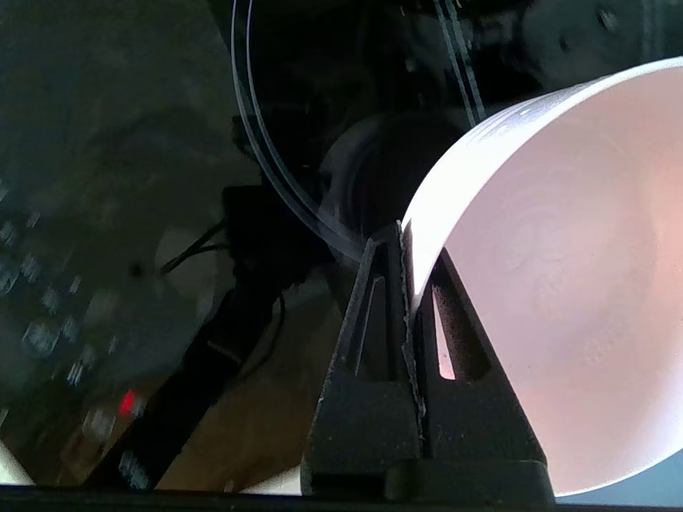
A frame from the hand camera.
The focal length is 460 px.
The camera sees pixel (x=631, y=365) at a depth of 17.7 cm.
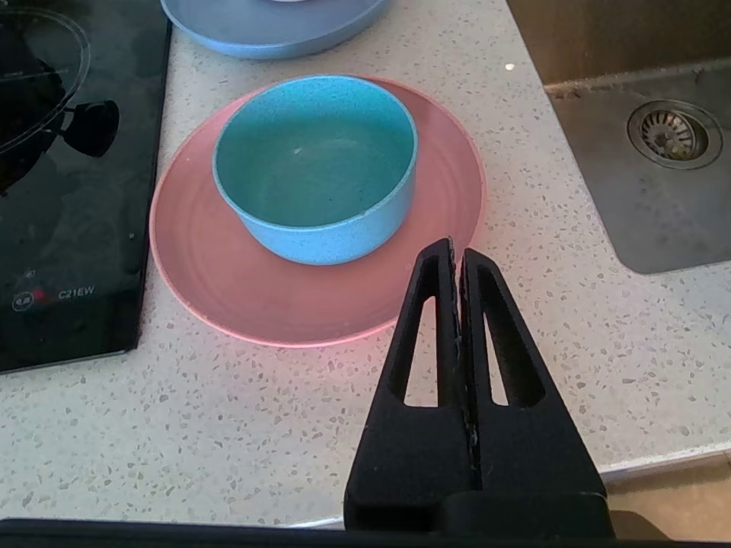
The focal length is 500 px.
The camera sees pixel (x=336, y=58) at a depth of 34.0 cm.
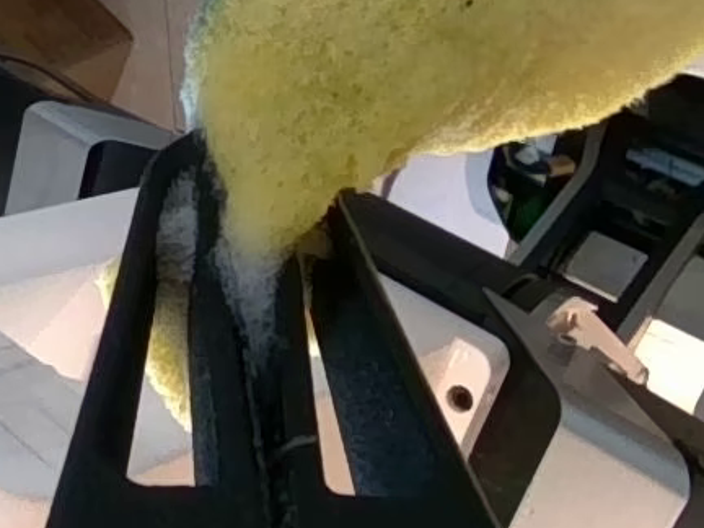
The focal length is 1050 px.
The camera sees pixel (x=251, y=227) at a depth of 13.1 cm.
